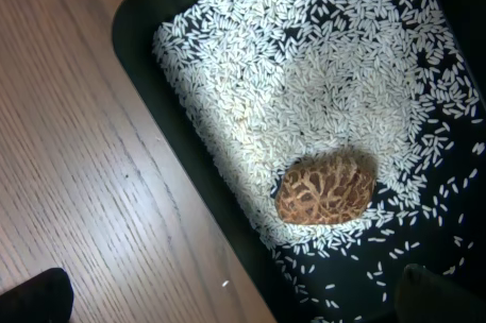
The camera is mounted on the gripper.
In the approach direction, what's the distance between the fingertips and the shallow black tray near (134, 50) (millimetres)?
156 mm more.
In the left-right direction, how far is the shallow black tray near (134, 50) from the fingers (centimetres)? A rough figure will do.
Best guess: 6 cm to the left.
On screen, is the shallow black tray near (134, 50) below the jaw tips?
No.
